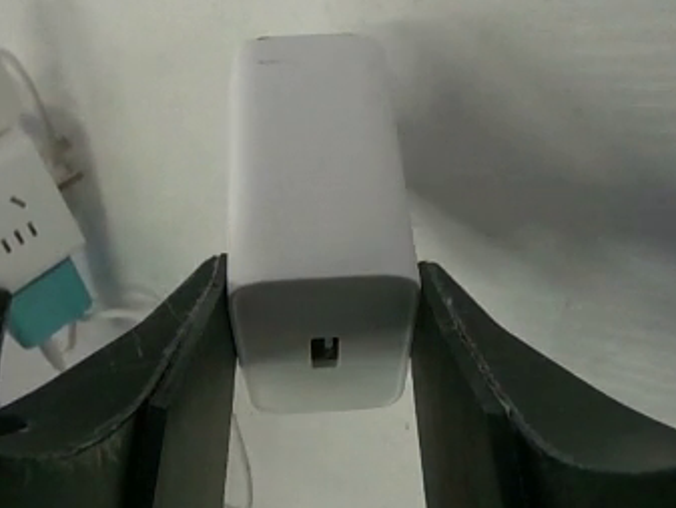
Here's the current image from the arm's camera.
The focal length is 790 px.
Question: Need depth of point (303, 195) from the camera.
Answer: Somewhere near 5 in.

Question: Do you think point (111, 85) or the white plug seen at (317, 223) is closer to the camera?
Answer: the white plug seen at (317, 223)

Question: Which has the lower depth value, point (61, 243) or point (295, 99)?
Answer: Point (295, 99) is the nearer one.

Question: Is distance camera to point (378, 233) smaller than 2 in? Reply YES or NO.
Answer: NO

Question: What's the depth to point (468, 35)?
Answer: I'd say 6 in.

